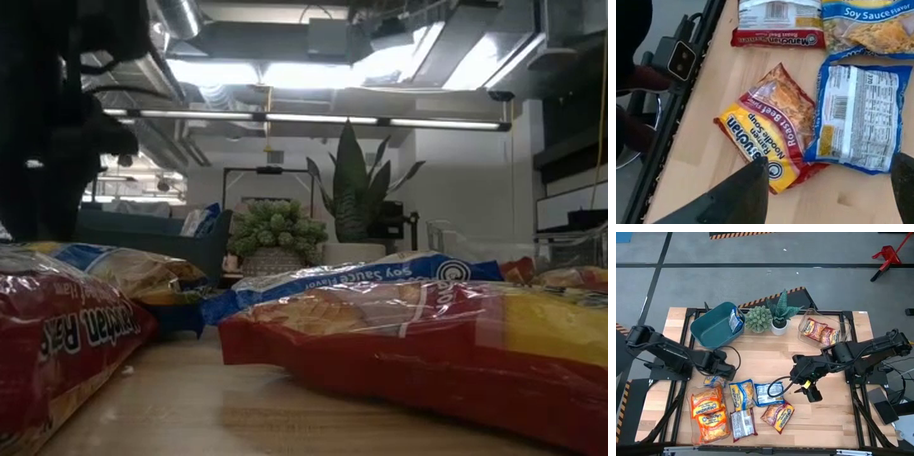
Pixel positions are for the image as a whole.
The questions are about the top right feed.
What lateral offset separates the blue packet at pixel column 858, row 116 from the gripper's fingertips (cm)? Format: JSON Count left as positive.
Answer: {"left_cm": -5.4}
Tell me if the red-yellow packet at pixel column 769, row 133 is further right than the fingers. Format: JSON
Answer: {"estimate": false}
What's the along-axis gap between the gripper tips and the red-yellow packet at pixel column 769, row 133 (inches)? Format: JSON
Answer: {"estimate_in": 8.3}
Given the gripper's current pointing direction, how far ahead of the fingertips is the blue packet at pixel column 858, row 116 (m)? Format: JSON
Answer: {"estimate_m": 0.208}
